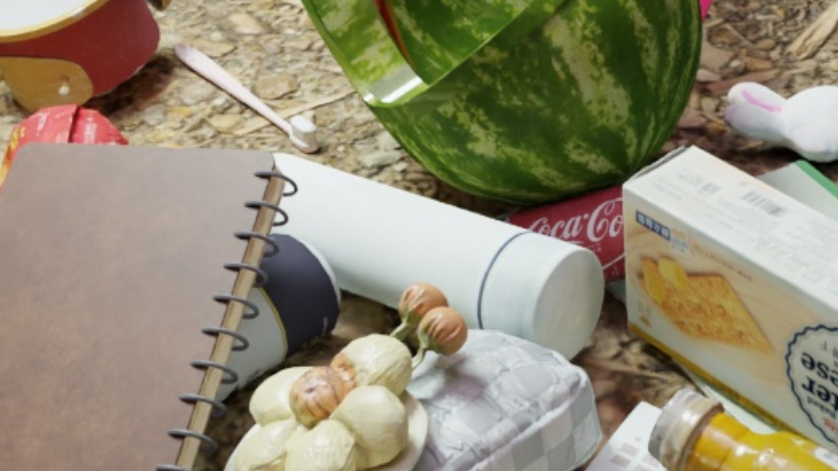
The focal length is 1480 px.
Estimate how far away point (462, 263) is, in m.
0.798
